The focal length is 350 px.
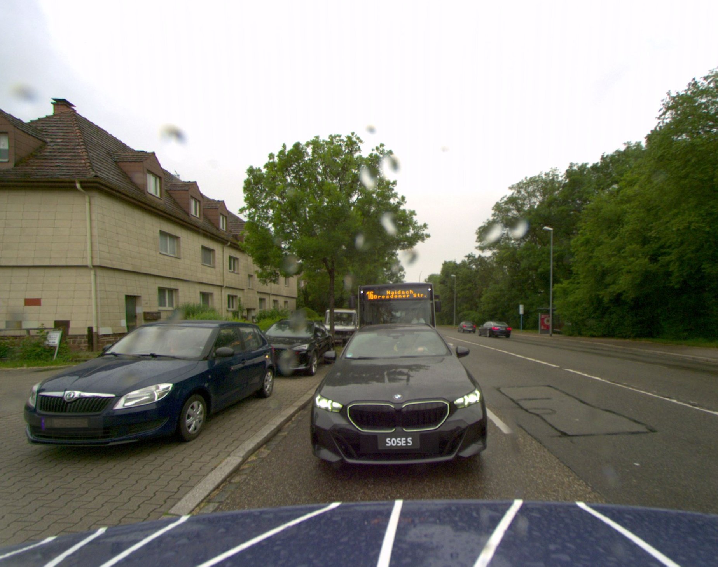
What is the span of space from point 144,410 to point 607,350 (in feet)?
68.1

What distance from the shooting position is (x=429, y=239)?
15.5 metres

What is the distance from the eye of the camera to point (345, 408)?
339 cm

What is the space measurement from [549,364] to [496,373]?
2.95 meters

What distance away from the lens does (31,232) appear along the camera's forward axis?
1440cm

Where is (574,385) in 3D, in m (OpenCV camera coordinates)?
(5.16, 2.41, 7.63)

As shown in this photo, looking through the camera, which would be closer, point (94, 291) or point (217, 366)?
point (217, 366)

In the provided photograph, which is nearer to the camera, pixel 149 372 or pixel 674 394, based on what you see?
pixel 149 372

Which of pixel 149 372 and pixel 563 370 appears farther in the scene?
pixel 563 370

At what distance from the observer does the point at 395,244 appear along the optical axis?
50.3ft

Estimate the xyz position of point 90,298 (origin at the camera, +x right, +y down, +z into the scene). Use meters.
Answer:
(-9.57, 0.65, 14.16)

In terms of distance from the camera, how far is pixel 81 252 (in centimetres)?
1420

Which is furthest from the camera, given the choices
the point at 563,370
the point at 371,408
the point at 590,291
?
the point at 590,291

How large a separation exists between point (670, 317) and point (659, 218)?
26.8ft

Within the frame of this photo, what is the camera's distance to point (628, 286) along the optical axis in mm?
19460

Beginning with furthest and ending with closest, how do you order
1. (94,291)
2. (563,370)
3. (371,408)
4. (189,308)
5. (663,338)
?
1. (663,338)
2. (189,308)
3. (94,291)
4. (563,370)
5. (371,408)

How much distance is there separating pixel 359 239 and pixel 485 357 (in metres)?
6.98

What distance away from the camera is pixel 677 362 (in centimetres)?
1216

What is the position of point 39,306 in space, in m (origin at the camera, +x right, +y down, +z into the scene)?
(-11.46, 0.98, 14.37)

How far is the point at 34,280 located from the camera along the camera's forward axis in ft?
47.4

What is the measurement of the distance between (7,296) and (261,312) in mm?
17053

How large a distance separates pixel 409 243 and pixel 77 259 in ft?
40.4

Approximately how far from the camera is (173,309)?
19138mm
